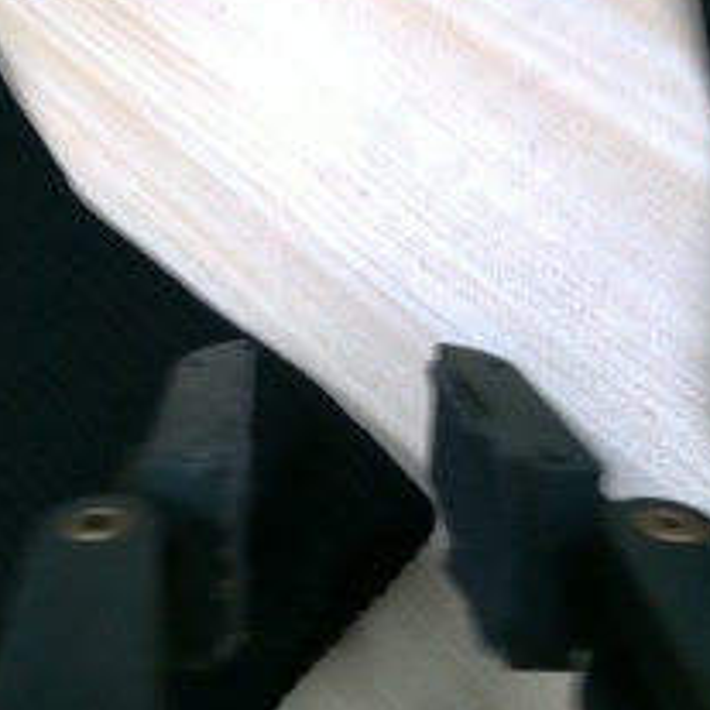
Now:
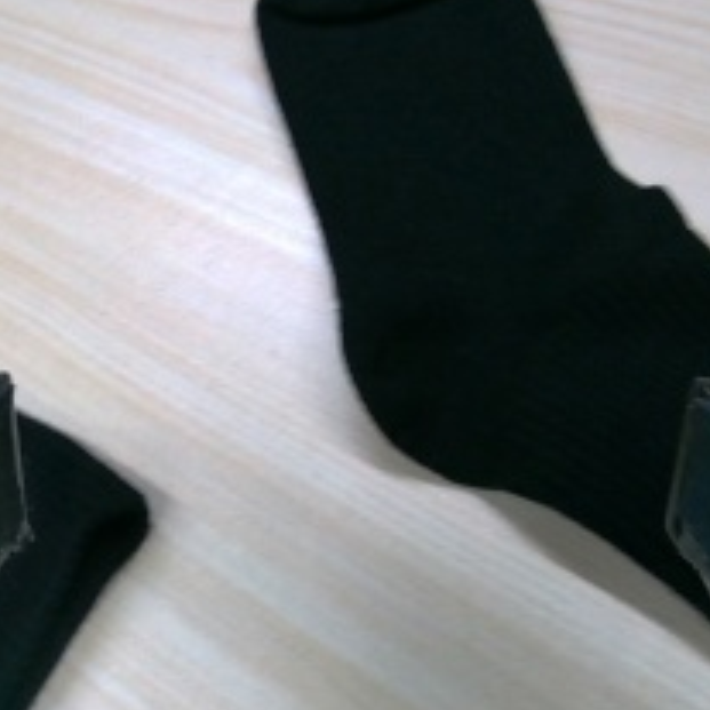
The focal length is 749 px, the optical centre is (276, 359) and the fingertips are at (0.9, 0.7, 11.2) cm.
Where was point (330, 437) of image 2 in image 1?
out of view
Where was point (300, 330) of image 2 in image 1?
[679, 280]
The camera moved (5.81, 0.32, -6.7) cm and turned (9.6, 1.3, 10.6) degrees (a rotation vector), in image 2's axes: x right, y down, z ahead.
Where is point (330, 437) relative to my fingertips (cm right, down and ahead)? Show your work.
In image 1: out of view, so can't triangulate
Estimated depth: about 18.4 cm
Right of the camera = (x - centre x) * depth / focal length = (330 - 276) * 18.4 / 749 = 1.3 cm
Down from the camera = (y - centre y) * depth / focal length = (437 - 359) * 18.4 / 749 = 1.9 cm
From the fingertips = (right, down, depth) - fingertips = (1.3, 1.9, 18.4) - (0.9, 0.7, 11.2) = (0.4, 1.2, 7.2) cm
Would the fingertips close on that exact spot? no
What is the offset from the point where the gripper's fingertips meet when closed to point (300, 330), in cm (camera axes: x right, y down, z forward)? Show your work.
In image 1: (679, 280)
Lens distortion: small
Without the rotation = (679, 280) rotated by (-9.6, -1.3, -10.6) degrees = (644, 336)
Parallax in x = 644 - 300 = 344 px
Pixels from centre = 644 - 276 = 368 px
Depth = (focal length * move right - pixels from centre * move ahead) / parallax = (749 * 5.81 - 368 * (-6.7)) / 344 = (4351.69 - (-2465.6)) / 344 = 6817.29 / 344 = 19.8 cm
Right of the camera = (x - centre x) * depth / focal length = (300 - 276) * 19.8 / 749 = 0.6 cm
Down from the camera = (y - centre y) * depth / focal length = (330 - 359) * 19.8 / 749 = -0.8 cm
From the fingertips = (right, down, depth) - fingertips = (0.6, -0.8, 19.8) - (0.9, 0.7, 11.2) = (-0.3, -1.5, 8.6) cm
Would the fingertips close on that exact spot? no
